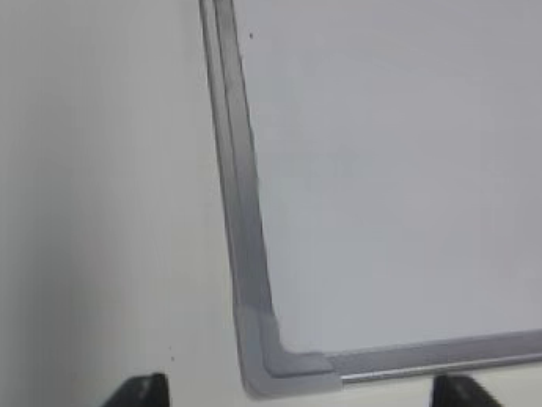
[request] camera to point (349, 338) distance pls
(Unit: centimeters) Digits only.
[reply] 39.7
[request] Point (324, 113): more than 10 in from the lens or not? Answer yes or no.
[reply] yes
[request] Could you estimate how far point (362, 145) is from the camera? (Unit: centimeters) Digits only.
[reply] 43.2
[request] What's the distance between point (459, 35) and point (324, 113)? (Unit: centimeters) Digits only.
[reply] 9.7
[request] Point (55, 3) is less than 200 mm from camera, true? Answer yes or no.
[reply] no
